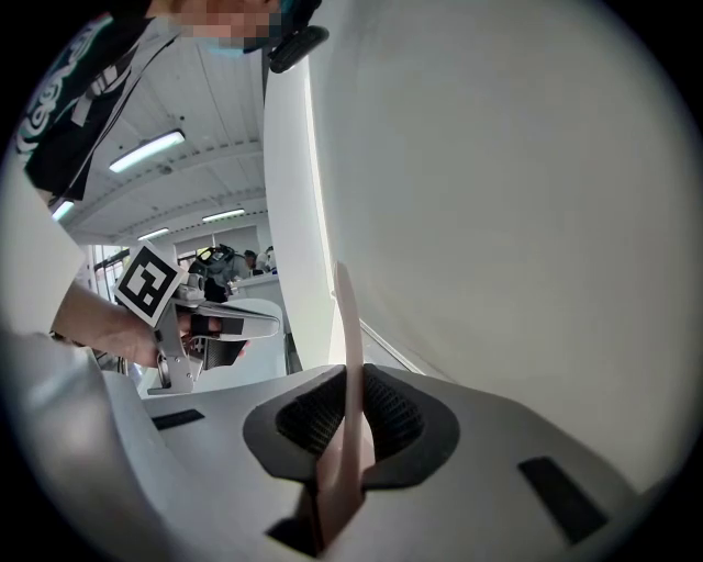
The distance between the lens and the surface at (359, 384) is 9.8cm.
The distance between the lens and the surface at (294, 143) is 48.8cm.
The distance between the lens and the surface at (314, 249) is 56.5cm.
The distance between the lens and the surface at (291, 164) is 49.8cm.
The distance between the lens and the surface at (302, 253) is 55.3cm.
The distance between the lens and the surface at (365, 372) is 9.8cm.
